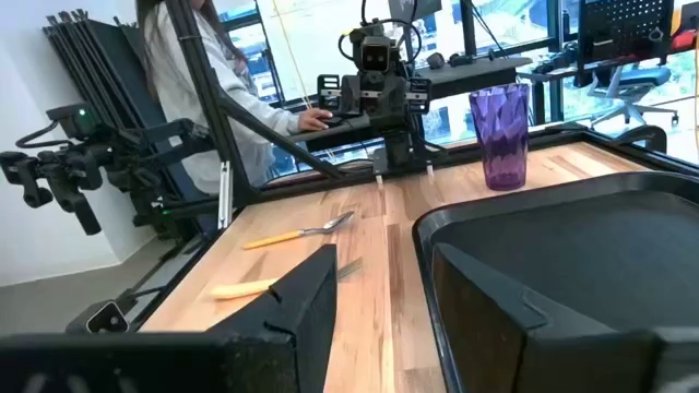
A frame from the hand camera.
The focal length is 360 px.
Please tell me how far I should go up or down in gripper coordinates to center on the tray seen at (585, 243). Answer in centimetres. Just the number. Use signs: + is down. 13.4
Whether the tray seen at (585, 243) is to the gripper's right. Yes.
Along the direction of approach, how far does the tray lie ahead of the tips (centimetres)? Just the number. 25.9
